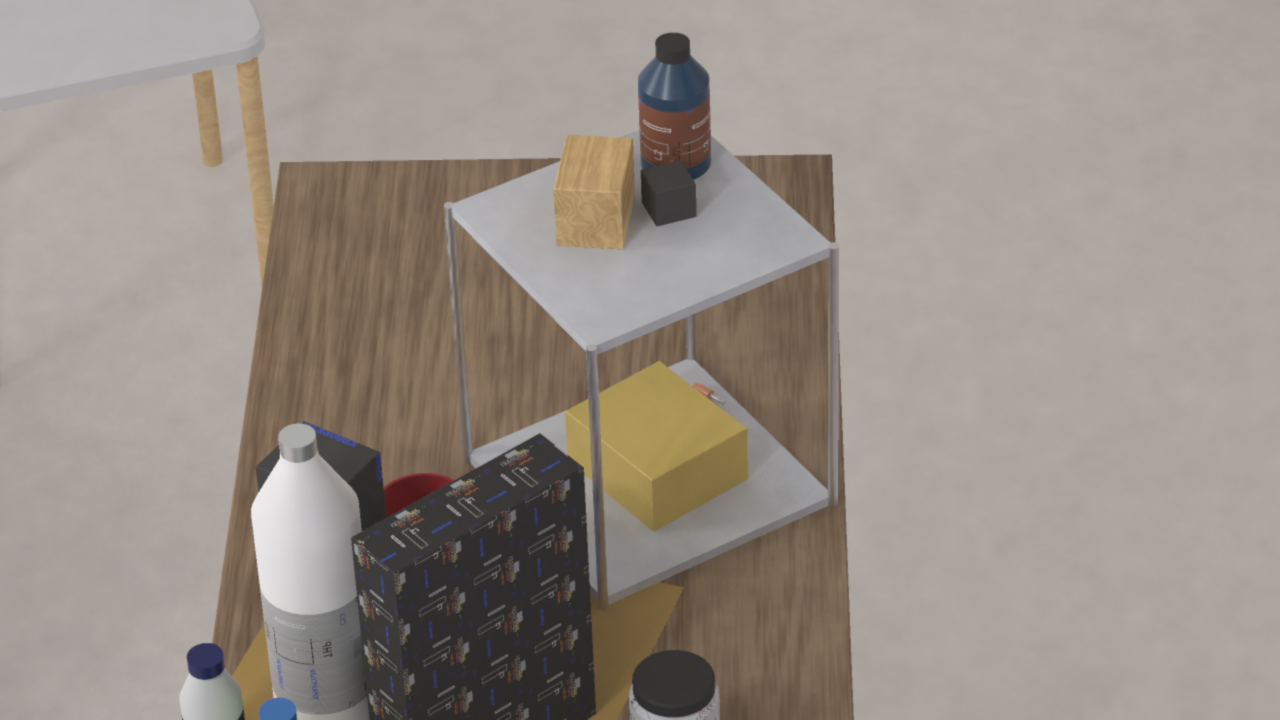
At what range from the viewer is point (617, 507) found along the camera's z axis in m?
3.55

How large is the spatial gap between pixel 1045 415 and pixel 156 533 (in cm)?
112.4

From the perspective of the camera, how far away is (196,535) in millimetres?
4866

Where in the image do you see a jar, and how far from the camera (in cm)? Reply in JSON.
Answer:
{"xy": [674, 688], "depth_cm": 320.4}

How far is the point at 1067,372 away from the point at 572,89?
35.83 inches

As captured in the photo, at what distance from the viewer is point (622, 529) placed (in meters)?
3.53

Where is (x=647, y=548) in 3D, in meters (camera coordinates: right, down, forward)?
(0.007, 0.167, 3.509)

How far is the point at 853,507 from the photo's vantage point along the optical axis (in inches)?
191.77

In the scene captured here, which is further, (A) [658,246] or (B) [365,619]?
(A) [658,246]

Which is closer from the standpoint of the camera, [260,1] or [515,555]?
[515,555]

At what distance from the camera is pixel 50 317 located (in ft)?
17.07

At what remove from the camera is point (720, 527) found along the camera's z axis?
138.87 inches

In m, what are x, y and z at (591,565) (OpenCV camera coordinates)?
(-0.043, 0.182, 3.494)

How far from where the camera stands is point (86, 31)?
16.088 feet

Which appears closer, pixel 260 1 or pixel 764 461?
pixel 764 461

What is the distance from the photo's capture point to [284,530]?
10.479 ft

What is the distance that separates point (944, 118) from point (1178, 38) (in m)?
0.39

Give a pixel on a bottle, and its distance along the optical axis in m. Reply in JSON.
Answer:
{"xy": [210, 687], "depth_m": 3.219}

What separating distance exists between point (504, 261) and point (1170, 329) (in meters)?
1.92
